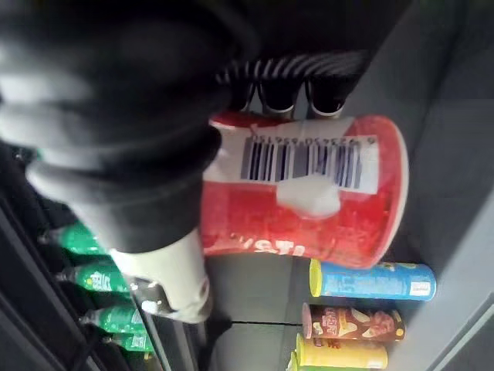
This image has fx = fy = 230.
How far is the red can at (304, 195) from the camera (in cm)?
9.4
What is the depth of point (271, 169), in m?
0.09
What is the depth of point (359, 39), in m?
0.06
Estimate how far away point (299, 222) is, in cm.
8.8
